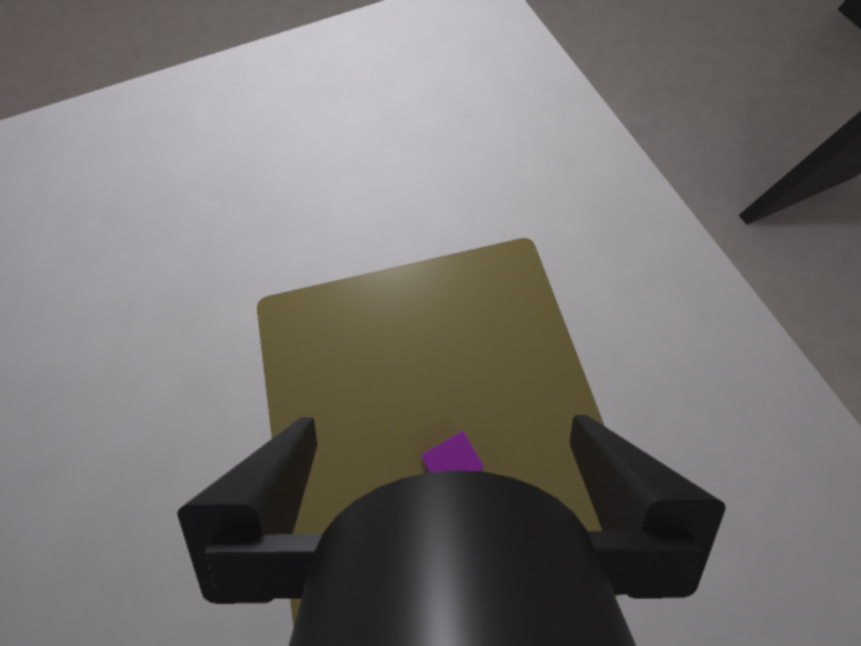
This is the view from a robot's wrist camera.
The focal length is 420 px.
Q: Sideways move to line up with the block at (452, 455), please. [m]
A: right: 0.020
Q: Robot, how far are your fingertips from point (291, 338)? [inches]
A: 15.2
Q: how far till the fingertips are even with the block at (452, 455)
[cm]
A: 21.4
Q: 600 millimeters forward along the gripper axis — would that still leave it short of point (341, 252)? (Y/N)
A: N
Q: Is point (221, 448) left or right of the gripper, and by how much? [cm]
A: left: 23.6
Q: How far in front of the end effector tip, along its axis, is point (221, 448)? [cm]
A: 24.3
